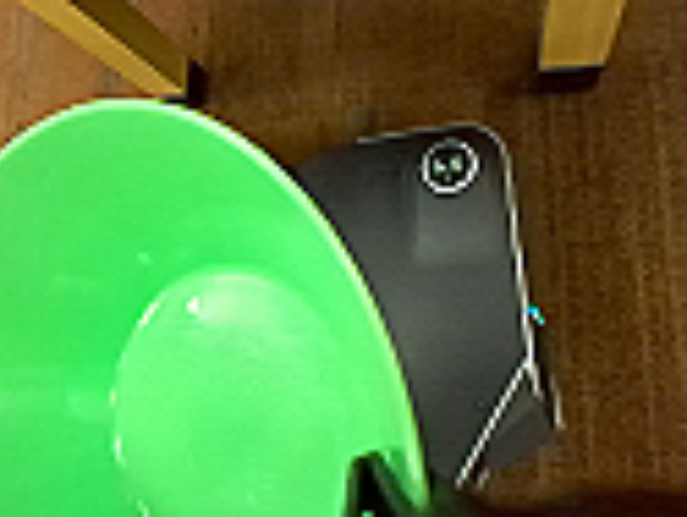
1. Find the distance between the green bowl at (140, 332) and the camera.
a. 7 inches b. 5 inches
a
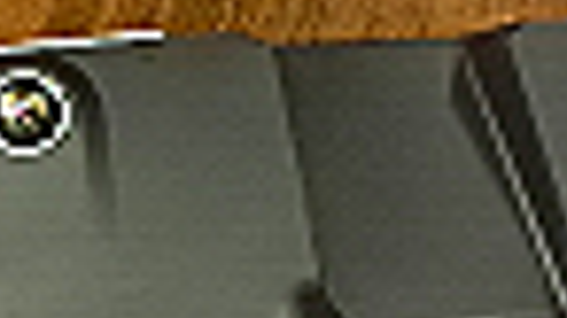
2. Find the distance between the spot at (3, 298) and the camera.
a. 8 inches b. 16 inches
b
